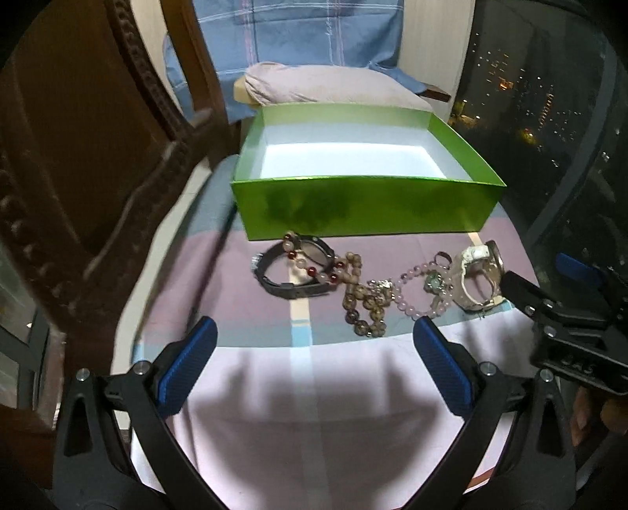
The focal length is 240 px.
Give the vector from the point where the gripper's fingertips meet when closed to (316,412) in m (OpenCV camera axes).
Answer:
(0.002, 0.079, 0.009)

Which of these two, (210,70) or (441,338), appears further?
(210,70)

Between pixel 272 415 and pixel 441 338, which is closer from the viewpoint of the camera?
pixel 441 338

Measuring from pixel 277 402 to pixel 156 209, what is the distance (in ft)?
0.558

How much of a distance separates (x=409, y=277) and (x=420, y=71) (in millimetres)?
1087

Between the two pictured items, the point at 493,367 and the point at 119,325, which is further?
the point at 119,325

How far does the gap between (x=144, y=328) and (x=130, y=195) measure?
3.78 inches

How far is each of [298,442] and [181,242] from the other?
0.639 feet

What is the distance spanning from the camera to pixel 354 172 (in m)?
0.310

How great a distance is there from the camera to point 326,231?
0.760 ft

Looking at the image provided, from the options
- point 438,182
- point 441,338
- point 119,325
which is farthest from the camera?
point 438,182

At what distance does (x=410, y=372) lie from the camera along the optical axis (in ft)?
0.512

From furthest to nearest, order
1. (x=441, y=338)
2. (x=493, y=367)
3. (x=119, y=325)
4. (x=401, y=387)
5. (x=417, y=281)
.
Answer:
(x=417, y=281), (x=401, y=387), (x=119, y=325), (x=441, y=338), (x=493, y=367)

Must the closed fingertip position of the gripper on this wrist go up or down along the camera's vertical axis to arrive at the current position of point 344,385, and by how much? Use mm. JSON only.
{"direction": "down", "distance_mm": 63}

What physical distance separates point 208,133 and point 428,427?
34.9 cm

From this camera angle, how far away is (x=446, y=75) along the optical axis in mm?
783

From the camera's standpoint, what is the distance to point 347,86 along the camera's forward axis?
0.363 meters

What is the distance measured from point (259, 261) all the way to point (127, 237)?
109mm

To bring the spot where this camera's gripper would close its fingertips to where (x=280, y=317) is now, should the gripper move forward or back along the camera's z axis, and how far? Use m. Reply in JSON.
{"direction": "forward", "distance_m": 0.056}

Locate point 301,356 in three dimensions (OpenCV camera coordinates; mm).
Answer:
(-9, 80, 167)

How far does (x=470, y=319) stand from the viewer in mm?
180

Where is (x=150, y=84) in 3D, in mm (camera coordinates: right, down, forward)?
(-135, -135, 129)

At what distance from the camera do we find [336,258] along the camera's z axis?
0.211 m

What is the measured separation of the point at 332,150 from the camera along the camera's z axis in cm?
34.7

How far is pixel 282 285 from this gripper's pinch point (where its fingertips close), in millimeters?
61

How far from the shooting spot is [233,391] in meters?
0.146

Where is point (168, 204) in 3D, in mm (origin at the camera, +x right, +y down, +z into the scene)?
(-121, -36, 173)
